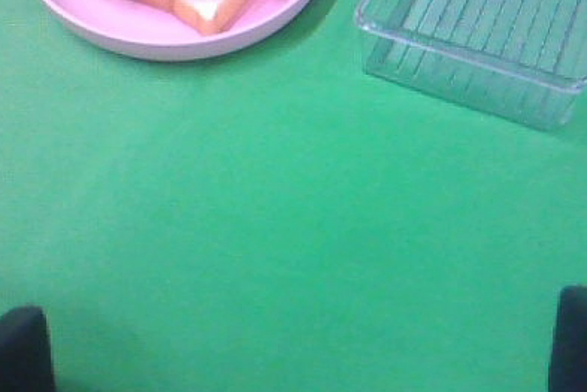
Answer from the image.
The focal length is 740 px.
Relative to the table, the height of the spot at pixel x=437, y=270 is 0.0 centimeters.
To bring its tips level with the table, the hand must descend 23.5 centimeters.
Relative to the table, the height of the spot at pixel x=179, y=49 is 2.1 centimeters.
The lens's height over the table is 35.2 centimeters.
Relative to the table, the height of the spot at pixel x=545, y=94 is 2.6 centimeters.
